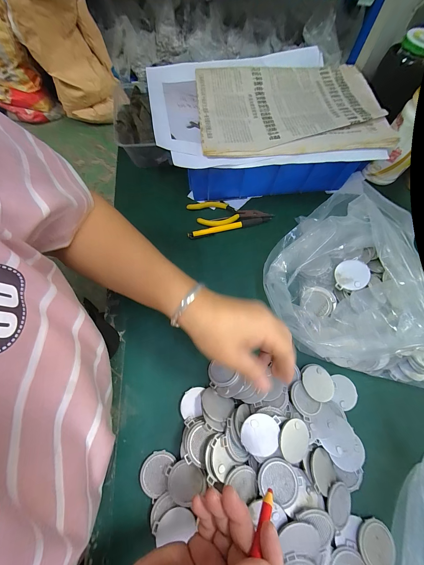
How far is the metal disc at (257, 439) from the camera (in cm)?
24.5
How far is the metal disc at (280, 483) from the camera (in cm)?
23.9
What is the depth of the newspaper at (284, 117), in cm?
36.1
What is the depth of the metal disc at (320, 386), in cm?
28.9
